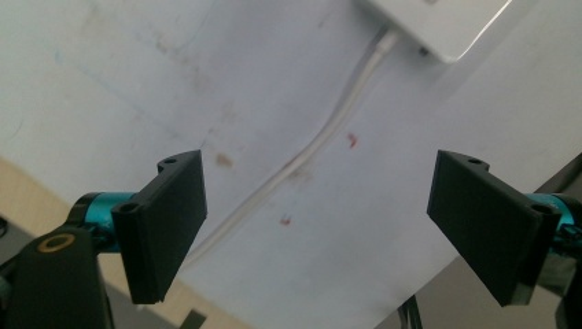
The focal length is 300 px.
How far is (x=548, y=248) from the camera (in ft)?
0.221

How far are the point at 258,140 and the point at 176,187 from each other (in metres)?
0.171

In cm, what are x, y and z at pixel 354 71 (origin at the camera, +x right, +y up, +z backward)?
(4.9, 7.2, -23.0)

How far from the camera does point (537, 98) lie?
0.730 ft

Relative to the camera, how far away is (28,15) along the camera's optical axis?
0.244 metres

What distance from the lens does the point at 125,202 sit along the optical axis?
73mm

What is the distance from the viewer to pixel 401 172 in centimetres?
25.1

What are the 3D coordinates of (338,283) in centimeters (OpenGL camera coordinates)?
(4.6, -11.6, -29.0)

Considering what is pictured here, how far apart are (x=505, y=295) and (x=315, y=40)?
20.3cm

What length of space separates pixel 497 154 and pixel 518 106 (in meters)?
0.039

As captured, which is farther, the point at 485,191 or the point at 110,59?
the point at 110,59

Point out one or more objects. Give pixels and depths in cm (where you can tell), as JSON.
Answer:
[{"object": "strip", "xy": [439, 26], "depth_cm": 18.9}, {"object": "cord", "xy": [309, 147]}]

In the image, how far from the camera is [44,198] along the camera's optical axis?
11.93 inches

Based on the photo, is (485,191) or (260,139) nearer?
(485,191)

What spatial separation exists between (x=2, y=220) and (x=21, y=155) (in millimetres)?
98

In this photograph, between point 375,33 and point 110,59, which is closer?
point 375,33

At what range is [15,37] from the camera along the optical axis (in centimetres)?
25.1

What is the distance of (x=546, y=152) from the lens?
23.3cm
